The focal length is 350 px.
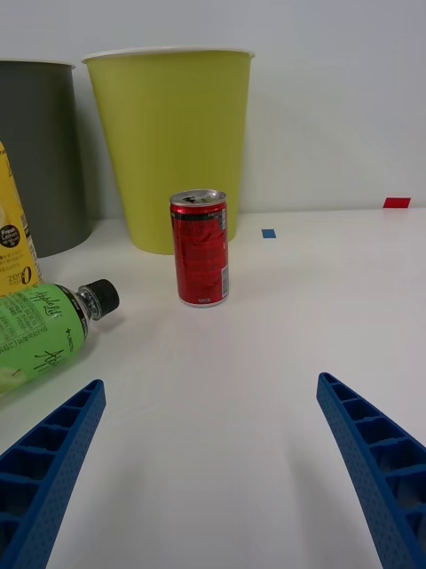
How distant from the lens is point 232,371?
0.27 m

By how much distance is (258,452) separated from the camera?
0.20 metres

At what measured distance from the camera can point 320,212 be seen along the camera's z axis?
23.59 inches

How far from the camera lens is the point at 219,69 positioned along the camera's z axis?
14.26 inches

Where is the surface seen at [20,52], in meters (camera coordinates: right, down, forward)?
(-0.271, -0.330, 0.489)

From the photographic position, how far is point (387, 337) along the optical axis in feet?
0.97

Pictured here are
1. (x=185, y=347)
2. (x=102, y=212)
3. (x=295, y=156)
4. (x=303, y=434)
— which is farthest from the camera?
(x=102, y=212)

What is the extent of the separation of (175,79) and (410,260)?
0.34 meters

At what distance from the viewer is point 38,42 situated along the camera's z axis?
0.48m

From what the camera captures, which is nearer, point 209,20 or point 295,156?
point 209,20

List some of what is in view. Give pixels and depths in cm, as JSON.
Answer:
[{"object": "red can", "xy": [200, 246], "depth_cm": 31.3}]

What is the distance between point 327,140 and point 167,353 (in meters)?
0.45

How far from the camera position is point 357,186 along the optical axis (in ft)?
1.95

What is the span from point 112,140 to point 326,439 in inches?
15.25

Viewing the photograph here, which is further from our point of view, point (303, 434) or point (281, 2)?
point (281, 2)

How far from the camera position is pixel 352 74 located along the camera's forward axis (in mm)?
510

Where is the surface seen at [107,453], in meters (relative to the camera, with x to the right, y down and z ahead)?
(-0.062, 0.101, 0.208)

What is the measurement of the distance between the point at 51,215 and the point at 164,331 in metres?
0.26
